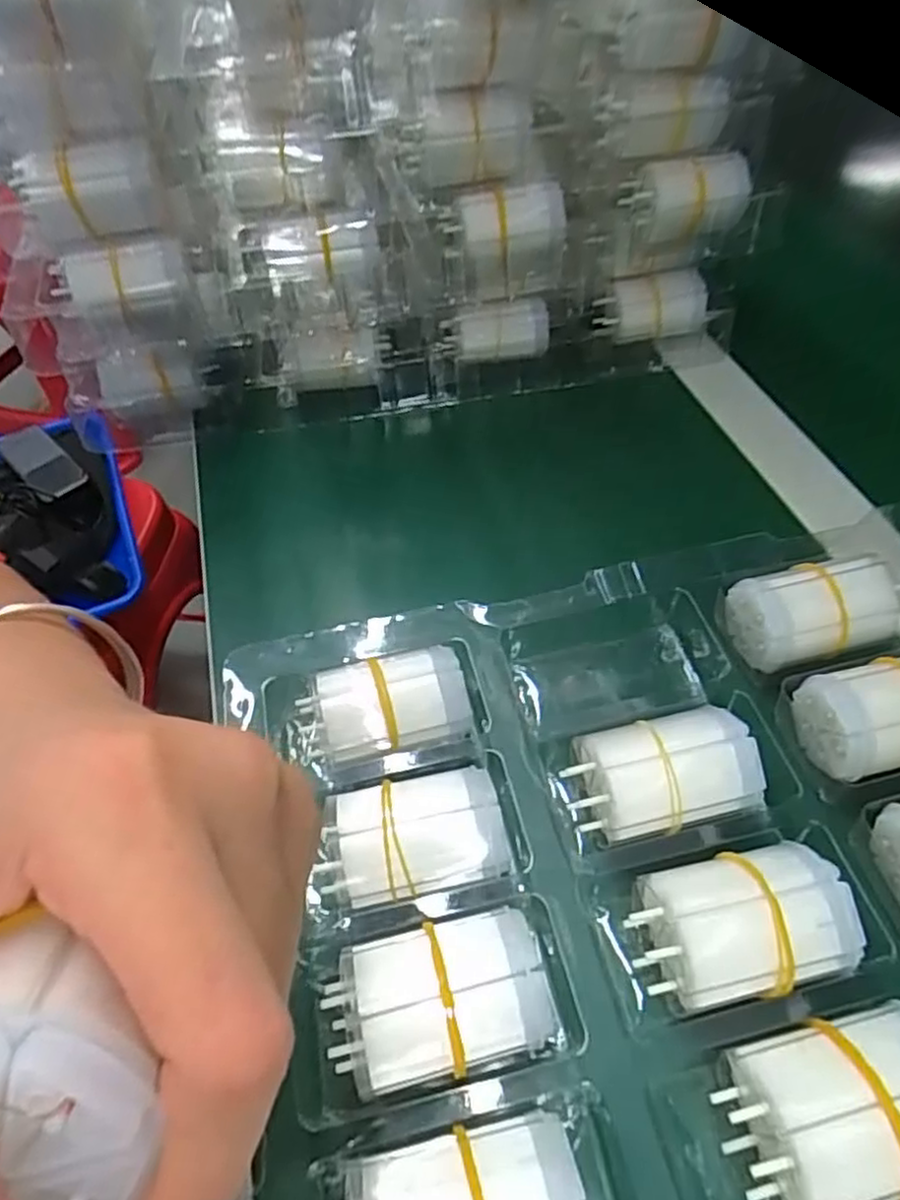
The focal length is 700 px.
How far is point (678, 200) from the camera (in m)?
0.37
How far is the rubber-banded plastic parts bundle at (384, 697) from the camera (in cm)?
27.0
